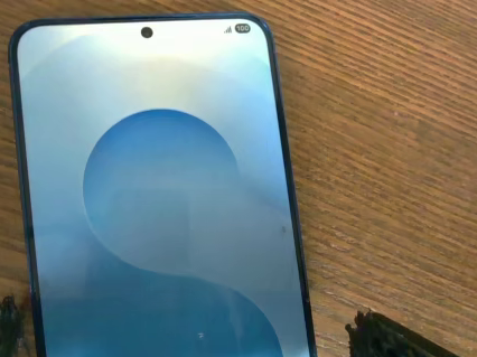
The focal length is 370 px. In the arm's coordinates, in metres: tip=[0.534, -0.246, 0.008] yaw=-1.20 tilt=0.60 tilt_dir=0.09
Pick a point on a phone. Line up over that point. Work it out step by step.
Phone: pixel (171, 300)
Where the gripper would land: (184, 324)
Offset right in the picture ≈ -0.004 m
Offset up in the picture ≈ 0.007 m
Picture right, in the arm's axes = (cos(yaw), sin(yaw)) = (cos(-1.20), sin(-1.20)) = (0.362, -0.932)
Picture up, in the arm's axes = (-sin(yaw), cos(yaw)) = (0.932, 0.362)
Move = offset right * picture right + offset up * picture up = -0.004 * (0.362, -0.932) + 0.007 * (0.932, 0.362) = (0.005, 0.006) m
Target = tip + move = (0.534, -0.246) + (0.005, 0.006) = (0.539, -0.240) m
Length of the move = sqrt(0.005^2 + 0.006^2) = 0.008 m
Lined up before moving (within 0.02 m)? 0.008 < 0.02, so yes
